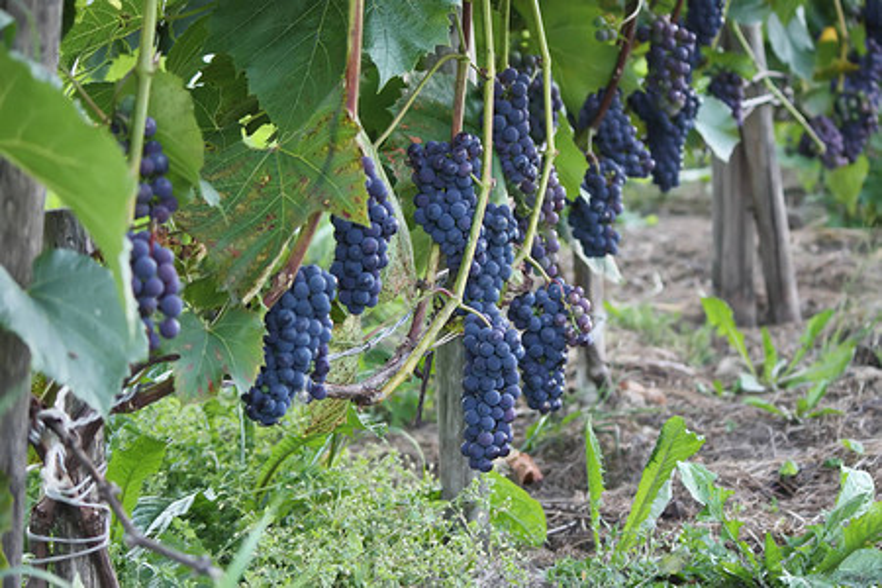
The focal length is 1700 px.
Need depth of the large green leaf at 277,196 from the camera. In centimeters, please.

Approximately 142 cm

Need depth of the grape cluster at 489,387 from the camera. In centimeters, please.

Approximately 152 cm

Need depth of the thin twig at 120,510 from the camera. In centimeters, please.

Approximately 119 cm

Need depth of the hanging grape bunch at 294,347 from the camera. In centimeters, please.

Approximately 138 cm

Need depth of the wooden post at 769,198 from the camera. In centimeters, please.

Approximately 276 cm

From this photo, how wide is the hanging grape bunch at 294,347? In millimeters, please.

Approximately 57 mm

